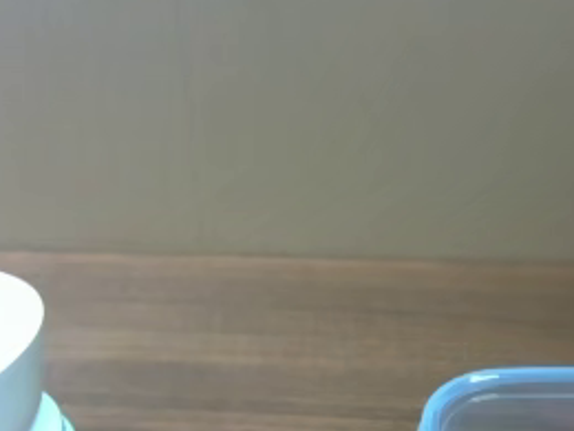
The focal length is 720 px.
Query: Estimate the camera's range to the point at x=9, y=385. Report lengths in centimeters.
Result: 31.4 cm
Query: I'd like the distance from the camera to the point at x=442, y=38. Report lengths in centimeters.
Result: 55.8 cm
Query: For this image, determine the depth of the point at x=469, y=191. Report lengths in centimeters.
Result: 59.7 cm
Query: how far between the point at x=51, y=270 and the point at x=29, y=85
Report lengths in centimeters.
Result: 15.5 cm
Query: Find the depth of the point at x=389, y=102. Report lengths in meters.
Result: 0.585 m
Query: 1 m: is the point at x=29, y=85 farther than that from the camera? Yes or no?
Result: No
